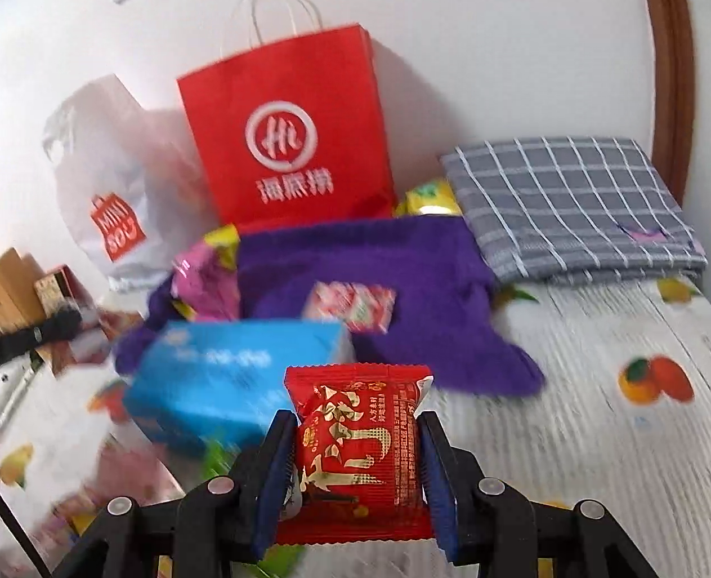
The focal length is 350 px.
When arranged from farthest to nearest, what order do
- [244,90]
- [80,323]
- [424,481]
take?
[244,90]
[80,323]
[424,481]

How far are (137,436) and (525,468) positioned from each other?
296 mm

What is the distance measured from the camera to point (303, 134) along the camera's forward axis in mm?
365

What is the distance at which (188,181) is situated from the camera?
1.434 feet

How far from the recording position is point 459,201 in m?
0.383

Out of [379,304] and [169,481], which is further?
[379,304]

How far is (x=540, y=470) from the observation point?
164 millimetres

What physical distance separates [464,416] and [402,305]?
0.417 feet

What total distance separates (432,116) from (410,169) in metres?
0.086

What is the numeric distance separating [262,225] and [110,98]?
291 mm

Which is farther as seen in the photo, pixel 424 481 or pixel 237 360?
pixel 237 360

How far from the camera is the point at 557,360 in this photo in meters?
0.231

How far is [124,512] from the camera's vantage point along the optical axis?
5.4 cm

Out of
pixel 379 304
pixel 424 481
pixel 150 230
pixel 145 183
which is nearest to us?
pixel 424 481

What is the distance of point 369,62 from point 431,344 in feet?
1.027

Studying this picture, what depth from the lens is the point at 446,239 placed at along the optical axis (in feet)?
1.208

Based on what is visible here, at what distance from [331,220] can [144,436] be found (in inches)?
12.47

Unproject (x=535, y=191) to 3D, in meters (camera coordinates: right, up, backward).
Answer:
(0.221, 0.127, -0.377)

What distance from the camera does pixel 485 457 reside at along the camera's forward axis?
18.2cm

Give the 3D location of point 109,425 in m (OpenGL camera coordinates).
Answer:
(-0.231, -0.118, -0.244)

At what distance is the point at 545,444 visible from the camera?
177 mm

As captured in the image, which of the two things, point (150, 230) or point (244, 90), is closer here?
point (244, 90)

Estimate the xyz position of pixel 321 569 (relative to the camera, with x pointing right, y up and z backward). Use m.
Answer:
(-0.019, -0.147, -0.138)
